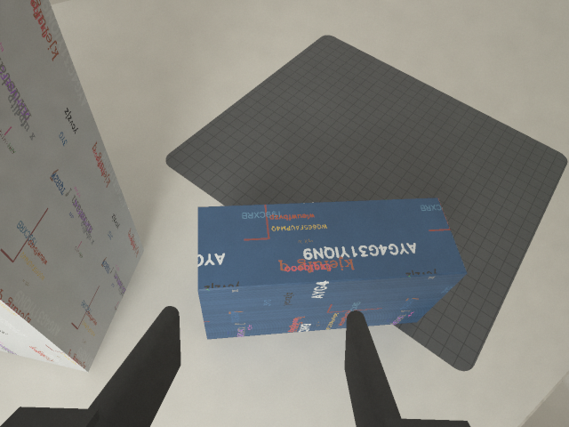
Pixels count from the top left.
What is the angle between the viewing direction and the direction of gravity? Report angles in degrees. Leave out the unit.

34

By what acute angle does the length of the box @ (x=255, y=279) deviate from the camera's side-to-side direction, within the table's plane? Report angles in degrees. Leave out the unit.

6

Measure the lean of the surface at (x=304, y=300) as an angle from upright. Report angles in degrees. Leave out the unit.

0

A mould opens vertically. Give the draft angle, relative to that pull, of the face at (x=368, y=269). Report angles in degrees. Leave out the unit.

90

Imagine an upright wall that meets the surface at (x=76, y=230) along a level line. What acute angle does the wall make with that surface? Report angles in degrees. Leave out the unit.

0

